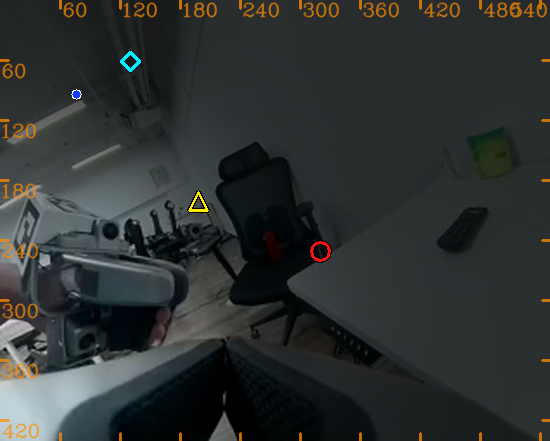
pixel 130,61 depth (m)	2.45
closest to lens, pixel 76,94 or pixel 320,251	pixel 320,251
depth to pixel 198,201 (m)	4.71
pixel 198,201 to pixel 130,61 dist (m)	2.74
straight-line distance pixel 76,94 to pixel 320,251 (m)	4.43
